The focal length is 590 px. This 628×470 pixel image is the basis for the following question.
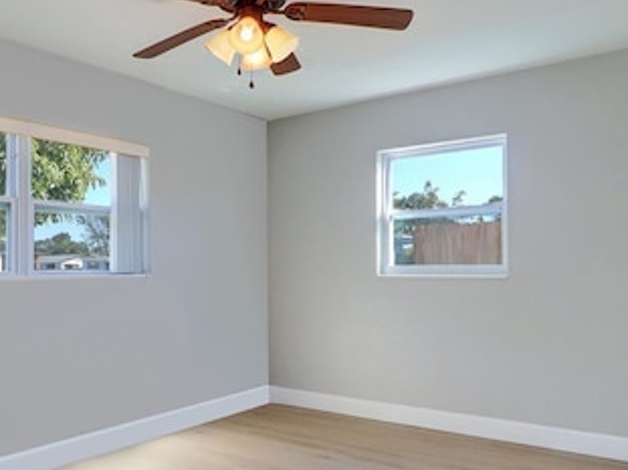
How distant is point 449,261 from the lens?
466 centimetres

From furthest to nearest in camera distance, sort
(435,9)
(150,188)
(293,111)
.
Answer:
(293,111) > (150,188) > (435,9)

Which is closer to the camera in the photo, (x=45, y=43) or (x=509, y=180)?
(x=45, y=43)

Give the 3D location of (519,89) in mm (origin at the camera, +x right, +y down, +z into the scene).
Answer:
(1338, -963, 4382)

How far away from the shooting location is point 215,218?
15.6 ft

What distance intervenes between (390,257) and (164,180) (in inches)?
74.0

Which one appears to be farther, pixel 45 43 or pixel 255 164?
pixel 255 164

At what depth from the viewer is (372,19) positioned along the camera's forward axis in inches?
95.9

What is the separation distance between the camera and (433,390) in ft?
15.0

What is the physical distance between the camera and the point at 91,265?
150 inches

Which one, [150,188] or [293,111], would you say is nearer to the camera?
[150,188]

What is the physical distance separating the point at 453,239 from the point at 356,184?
86cm

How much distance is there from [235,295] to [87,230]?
5.04 feet

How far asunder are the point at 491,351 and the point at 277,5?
9.66ft

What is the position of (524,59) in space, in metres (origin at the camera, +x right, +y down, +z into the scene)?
(1.28, -1.10, 4.14)

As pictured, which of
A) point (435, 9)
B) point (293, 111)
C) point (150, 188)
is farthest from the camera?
point (293, 111)

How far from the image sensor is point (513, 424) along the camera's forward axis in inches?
169

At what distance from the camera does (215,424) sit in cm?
451

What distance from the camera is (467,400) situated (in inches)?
175

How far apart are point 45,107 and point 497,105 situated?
303cm

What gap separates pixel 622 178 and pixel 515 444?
6.02 ft

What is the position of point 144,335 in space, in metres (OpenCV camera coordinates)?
(-1.21, 0.72, 4.05)

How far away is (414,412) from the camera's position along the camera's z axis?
15.2 feet
